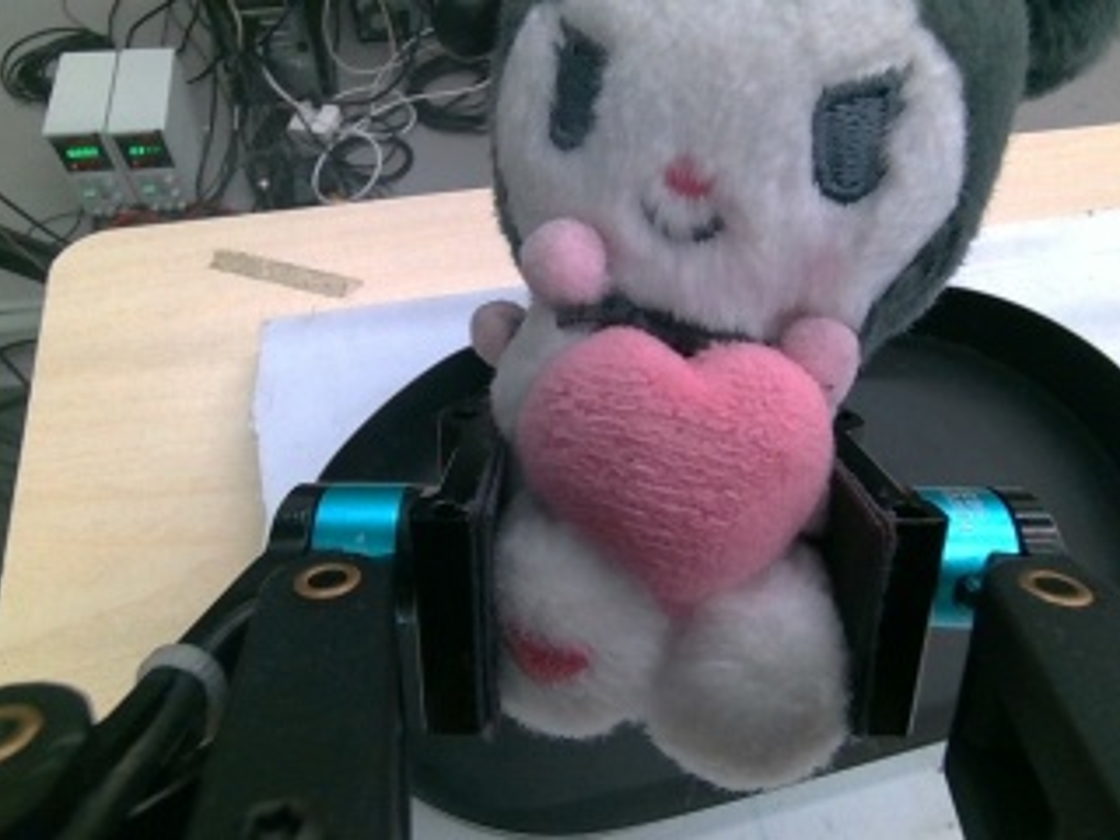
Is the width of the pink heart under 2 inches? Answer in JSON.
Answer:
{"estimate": true}
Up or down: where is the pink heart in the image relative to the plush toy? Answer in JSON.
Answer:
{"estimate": "down"}
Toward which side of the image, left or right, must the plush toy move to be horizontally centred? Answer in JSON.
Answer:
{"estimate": "left"}
